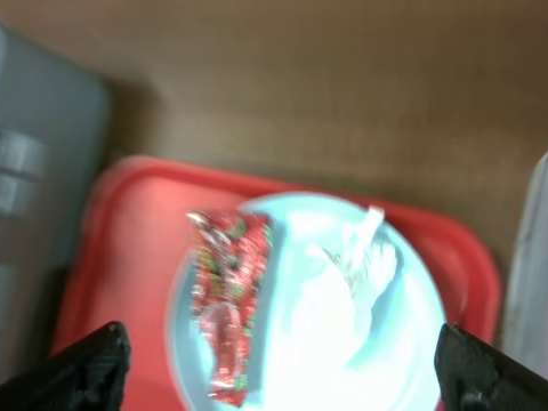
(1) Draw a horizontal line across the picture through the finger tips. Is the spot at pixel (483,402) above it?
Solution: no
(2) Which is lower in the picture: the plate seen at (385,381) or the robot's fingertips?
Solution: the plate seen at (385,381)
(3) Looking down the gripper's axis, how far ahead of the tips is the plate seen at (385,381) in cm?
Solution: approximately 10.2 centimetres
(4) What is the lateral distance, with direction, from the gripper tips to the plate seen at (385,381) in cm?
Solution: 6.8 centimetres right
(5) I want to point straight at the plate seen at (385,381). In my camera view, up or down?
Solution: down
